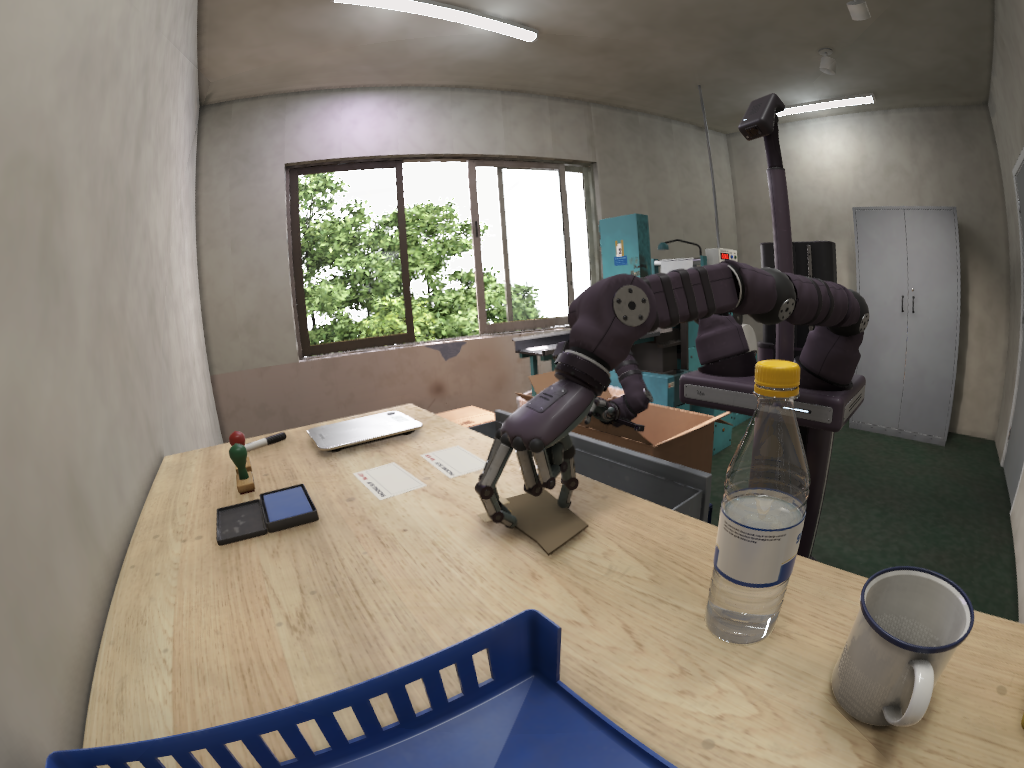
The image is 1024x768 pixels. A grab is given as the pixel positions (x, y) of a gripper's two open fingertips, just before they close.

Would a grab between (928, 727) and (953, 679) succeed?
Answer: No

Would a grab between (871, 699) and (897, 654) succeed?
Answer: Yes

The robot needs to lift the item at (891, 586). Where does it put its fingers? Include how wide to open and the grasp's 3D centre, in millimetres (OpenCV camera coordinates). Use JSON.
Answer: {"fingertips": [[835, 632], [939, 690]], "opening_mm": 90, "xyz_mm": [232, 171, 167]}

